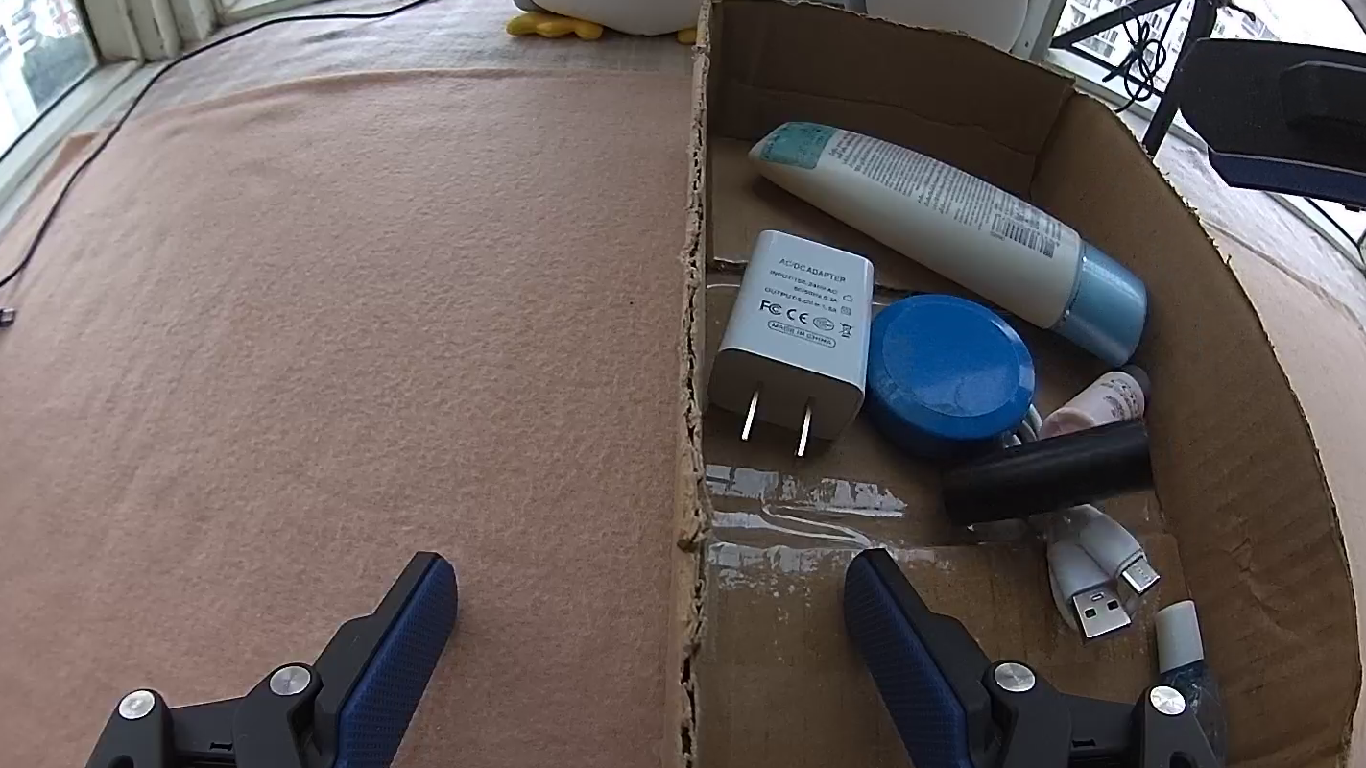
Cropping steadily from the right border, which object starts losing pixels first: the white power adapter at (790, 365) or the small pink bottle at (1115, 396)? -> the small pink bottle
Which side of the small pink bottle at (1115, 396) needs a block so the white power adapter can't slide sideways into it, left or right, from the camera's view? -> left
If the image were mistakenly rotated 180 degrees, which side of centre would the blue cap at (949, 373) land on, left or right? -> left
